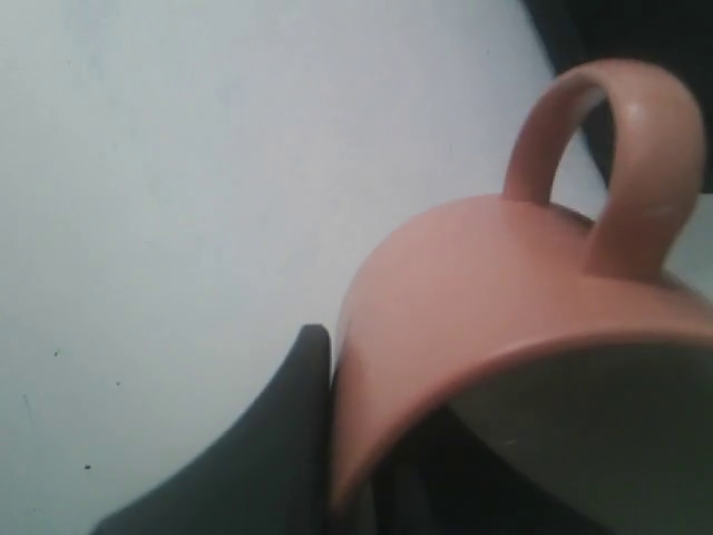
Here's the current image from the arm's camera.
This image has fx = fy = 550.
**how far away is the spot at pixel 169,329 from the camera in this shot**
Roughly 21 centimetres.

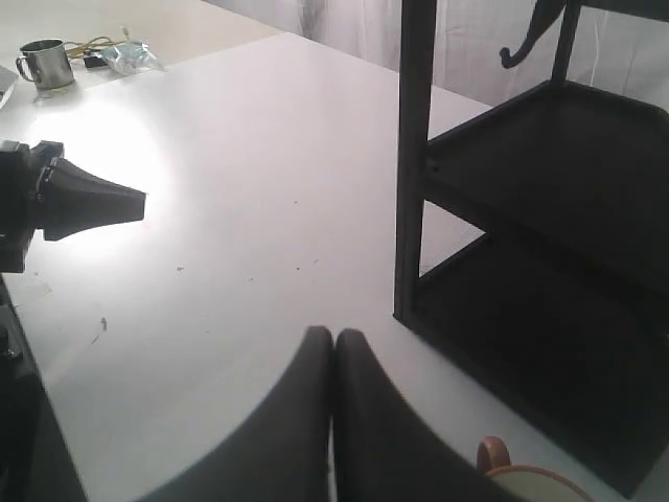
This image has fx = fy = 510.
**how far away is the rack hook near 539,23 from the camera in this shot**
Roughly 28 centimetres.

